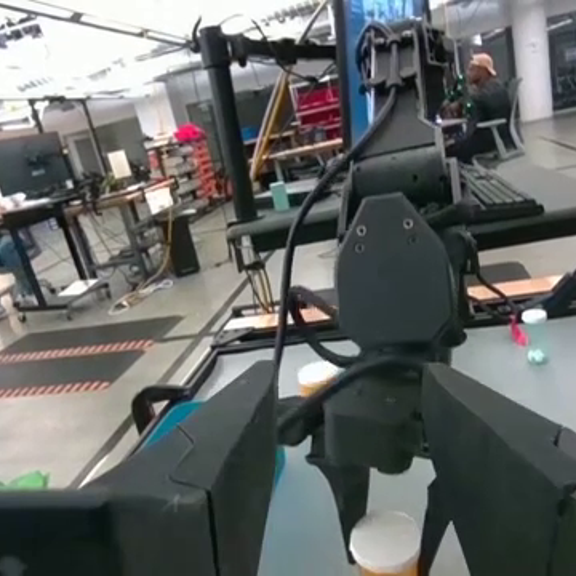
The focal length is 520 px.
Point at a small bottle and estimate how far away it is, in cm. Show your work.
Pixel: (533, 317)
Edge pixels: (534, 309), (534, 364)
Span in the image = 364 − 309 = 55 px
Actual span ≈ 6.7 cm
Depth = focal length × actual span / span in the image = 520 × 6.7 / 55 = 63.3 cm
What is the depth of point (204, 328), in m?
3.354
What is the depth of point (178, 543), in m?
0.048
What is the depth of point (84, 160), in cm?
492.2
